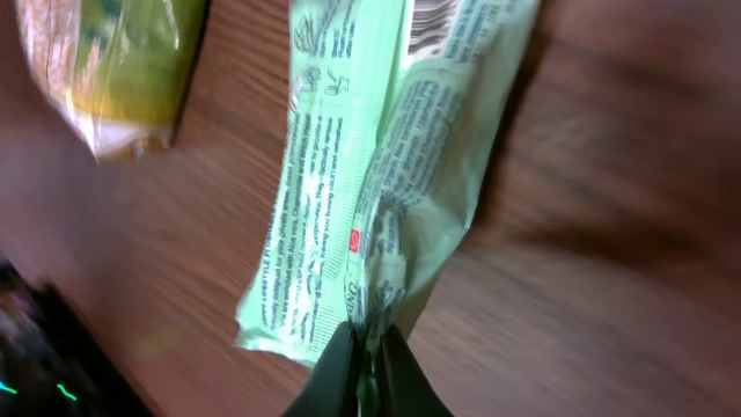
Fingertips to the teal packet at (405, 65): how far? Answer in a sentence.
Measured at the fingertips, my distance to the teal packet at (405, 65) is 2.8 inches.
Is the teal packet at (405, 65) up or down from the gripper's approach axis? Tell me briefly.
It's up in the gripper's frame.
